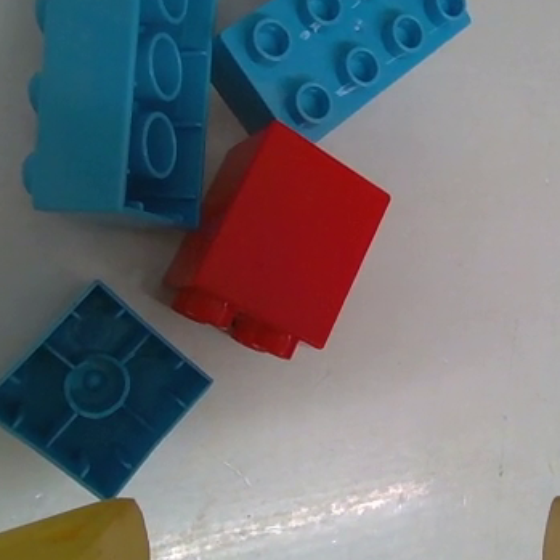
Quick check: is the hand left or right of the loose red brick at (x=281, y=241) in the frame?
right
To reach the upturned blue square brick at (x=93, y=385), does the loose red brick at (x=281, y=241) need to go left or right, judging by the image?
left
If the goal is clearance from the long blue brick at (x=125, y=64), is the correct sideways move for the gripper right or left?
right
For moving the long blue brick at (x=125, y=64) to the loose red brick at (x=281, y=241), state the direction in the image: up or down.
down
